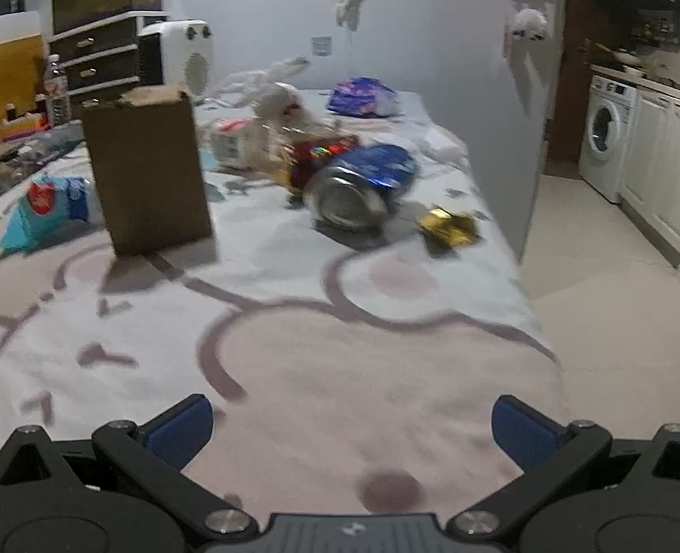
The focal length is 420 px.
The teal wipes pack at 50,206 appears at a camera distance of 0.35 m.
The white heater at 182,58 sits 0.87 m from the camera.
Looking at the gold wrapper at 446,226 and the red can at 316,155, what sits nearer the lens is the gold wrapper.
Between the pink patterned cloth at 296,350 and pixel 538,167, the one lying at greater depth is pixel 538,167.
